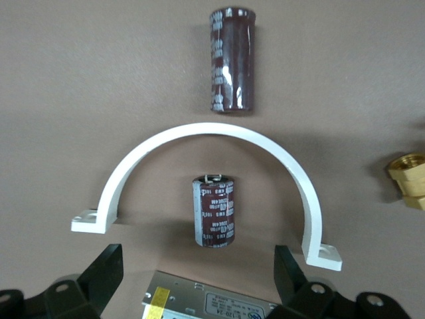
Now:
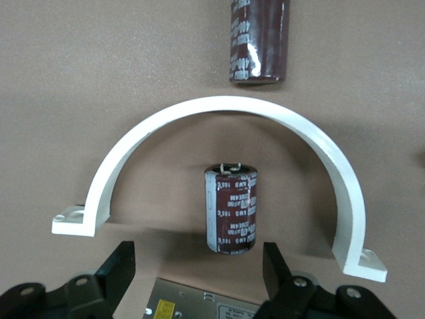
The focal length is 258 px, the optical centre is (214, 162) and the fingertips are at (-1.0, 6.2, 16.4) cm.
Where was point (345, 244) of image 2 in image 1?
[308, 240]
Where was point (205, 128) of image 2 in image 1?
[194, 146]
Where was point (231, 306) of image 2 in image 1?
[217, 294]
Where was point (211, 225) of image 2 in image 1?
[198, 224]
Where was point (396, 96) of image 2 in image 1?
[346, 119]
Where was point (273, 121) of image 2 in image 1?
[247, 141]
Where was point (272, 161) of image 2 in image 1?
[248, 172]
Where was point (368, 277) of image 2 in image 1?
[327, 267]
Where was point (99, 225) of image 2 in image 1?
[109, 225]
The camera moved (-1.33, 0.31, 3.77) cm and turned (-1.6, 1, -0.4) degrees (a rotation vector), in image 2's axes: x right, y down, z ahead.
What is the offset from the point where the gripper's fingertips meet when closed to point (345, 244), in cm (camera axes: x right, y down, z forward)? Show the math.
In image 1: (308, 240)
Lens distortion: small
Corrected for the turn = (308, 240) rotated by (1.6, -1, 0.4) degrees = (302, 232)
Disparity in x = 302 - 345 = -43 px
Pixels from centre = 302 - 214 = 88 px
Depth = (focal length * move right - pixels from centre * move ahead) / disparity = (258 * (-1.33) - 88 * 3.77) / (-43) = (-343.14 - 331.76) / (-43) = -674.9 / (-43) = 15.7 cm
Right of the camera = (x - centre x) * depth / focal length = (345 - 214) * 15.7 / 258 = 8.0 cm
Down from the camera = (y - centre y) * depth / focal length = (244 - 162) * 15.7 / 258 = 5.0 cm
Offset = (right, down, depth) - fingertips = (8.0, 5.0, 15.7) - (-1.0, 6.2, 16.4) = (9.0, -1.2, -0.7) cm
Between the fingers? no
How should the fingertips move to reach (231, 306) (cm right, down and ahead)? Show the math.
In image 1: (217, 294)
Lens distortion: small
Corrected for the turn = (217, 294) rotated by (1.6, -1, 0.4) degrees = (212, 285)
Disparity in y = 285 - 306 = -21 px
Pixels from centre = 285 - 162 = 123 px
Depth = (focal length * move down - pixels from centre * move ahead) / disparity = (258 * 0.31 - 123 * 3.77) / (-21) = (79.98 - 463.71) / (-21) = -383.73 / (-21) = 18.3 cm
Right of the camera = (x - centre x) * depth / focal length = (231 - 214) * 18.3 / 258 = 1.2 cm
Down from the camera = (y - centre y) * depth / focal length = (306 - 162) * 18.3 / 258 = 10.2 cm
Offset = (right, down, depth) - fingertips = (1.2, 10.2, 18.3) - (-1.0, 6.2, 16.4) = (2.2, 4.0, 1.9) cm
Between the fingers? no
